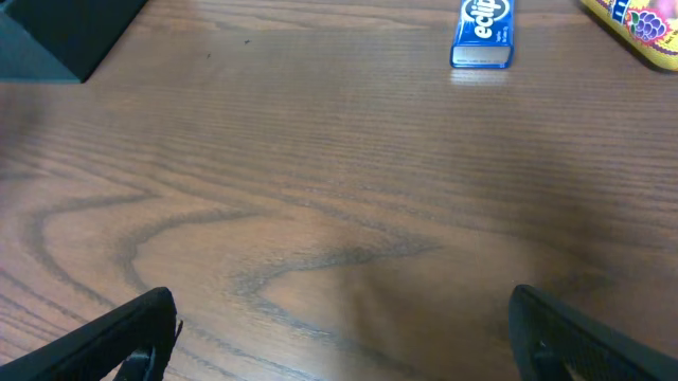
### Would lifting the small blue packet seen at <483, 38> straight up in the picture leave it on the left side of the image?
No.

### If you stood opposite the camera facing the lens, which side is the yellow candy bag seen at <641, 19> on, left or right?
Left.

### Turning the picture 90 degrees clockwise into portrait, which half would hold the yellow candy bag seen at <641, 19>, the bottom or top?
Bottom.

